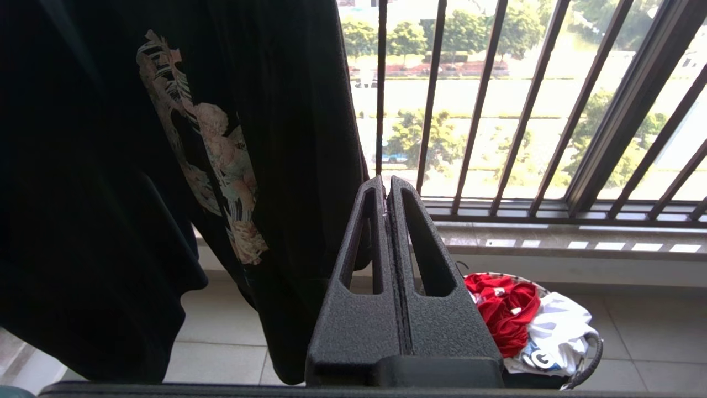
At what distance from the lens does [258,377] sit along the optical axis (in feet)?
3.777

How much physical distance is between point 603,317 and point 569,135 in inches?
27.87

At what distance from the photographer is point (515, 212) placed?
117.1cm

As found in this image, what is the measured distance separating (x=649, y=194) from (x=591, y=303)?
42.7cm

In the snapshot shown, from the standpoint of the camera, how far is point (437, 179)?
112.9cm

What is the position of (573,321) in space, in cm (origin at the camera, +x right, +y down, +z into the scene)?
(53.5, 28.8, 85.8)

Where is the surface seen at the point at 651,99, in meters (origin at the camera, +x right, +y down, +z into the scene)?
(0.752, -0.258, 0.892)

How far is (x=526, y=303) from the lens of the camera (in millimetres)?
893

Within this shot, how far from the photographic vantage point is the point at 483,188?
1.150 m

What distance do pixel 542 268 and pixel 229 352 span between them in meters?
1.096

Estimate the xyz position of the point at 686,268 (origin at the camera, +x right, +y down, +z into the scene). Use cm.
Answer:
(109.6, 21.8, 116.4)

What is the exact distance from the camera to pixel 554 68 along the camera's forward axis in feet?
2.814

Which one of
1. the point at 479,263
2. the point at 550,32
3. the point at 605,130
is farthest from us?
the point at 479,263

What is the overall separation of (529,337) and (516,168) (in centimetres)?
49.1

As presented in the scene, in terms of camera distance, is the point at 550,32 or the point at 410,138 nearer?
the point at 550,32

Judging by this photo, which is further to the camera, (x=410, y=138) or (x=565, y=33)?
(x=410, y=138)

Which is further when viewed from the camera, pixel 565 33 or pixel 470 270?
pixel 470 270

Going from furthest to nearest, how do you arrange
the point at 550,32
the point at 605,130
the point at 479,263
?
the point at 479,263
the point at 605,130
the point at 550,32

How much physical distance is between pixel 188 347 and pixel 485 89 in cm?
123.3

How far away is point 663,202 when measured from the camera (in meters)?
1.094

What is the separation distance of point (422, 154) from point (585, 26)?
0.469 m

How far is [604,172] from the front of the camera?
1.060 meters

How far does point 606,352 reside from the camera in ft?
3.825
